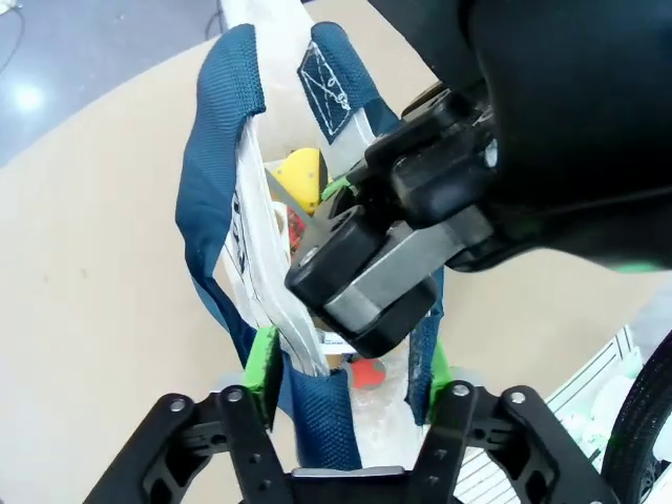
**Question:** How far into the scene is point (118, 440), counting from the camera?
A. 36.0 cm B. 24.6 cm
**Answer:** A.

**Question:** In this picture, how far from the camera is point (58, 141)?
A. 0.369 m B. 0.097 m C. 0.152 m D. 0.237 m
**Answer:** A.

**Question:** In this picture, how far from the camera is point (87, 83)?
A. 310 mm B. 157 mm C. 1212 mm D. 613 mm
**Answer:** C.

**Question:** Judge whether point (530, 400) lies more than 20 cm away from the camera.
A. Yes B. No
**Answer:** B.

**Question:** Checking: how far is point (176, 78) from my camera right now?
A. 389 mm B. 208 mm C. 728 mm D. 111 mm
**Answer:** A.

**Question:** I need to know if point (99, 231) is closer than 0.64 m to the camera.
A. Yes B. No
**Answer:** A.

